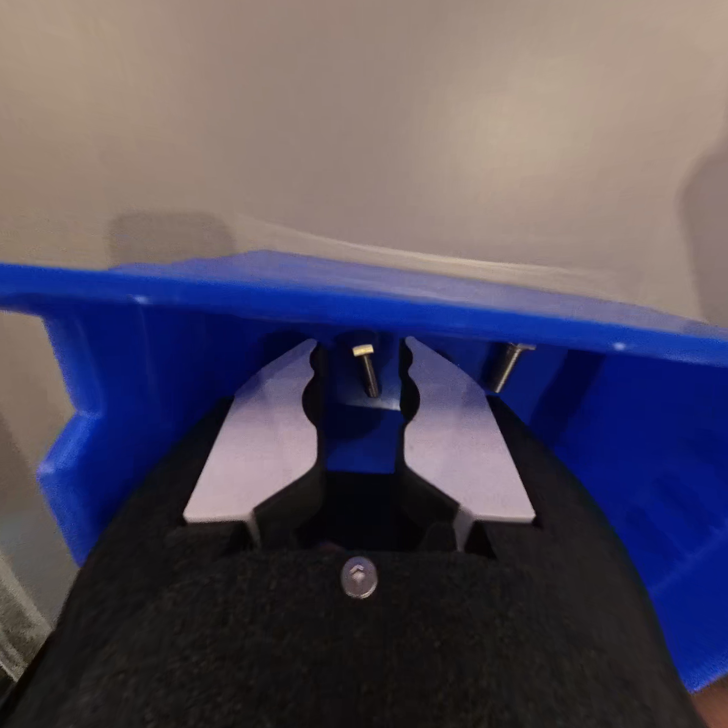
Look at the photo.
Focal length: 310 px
I'm checking: the spot at pixel x=113, y=164 further than 5 centimetres from the camera? Return a boolean. -> True
Report the point-to-point distance between the spot at pixel x=468, y=167 and the spot at pixel x=586, y=519. Round it. -> 13 centimetres.
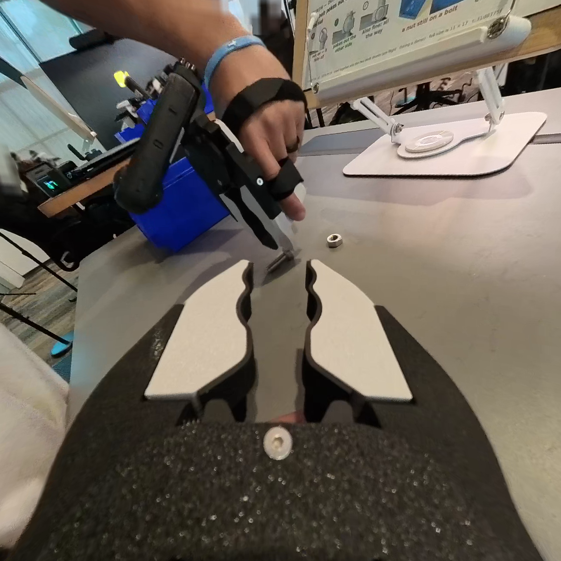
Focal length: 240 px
I'm checking: the spot at pixel x=95, y=43 further than 530 centimetres from the camera? Return a boolean. -> False
Report the point-to-point distance between the spot at pixel x=286, y=338 and the spot at pixel x=460, y=22. Round it. -> 32 centimetres.
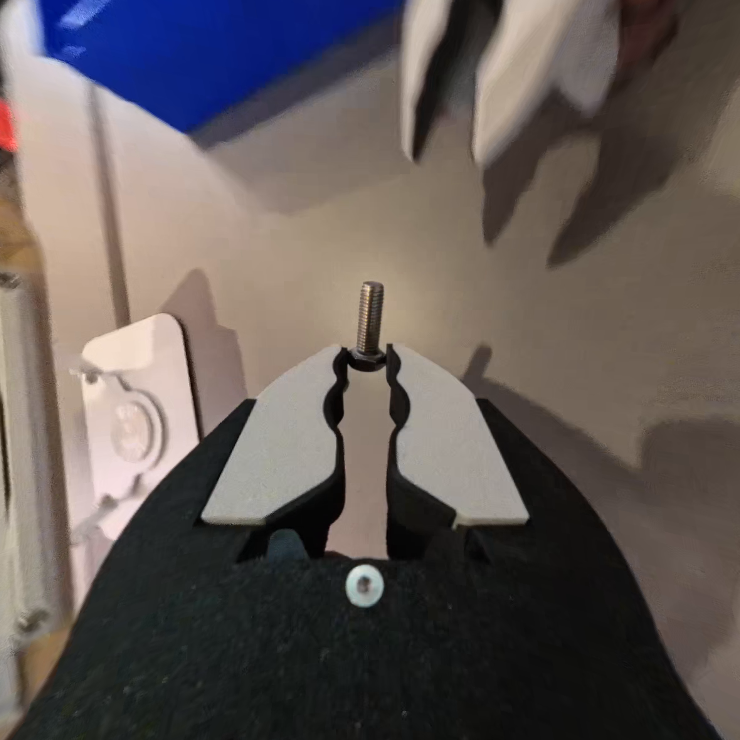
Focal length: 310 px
I'm checking: the spot at pixel x=315, y=584 further than 2.1 centimetres from the camera? Return a boolean. -> True
Report the point-to-point distance between the spot at pixel x=735, y=399 and the spot at pixel x=665, y=448. Round it. -> 4 centimetres.
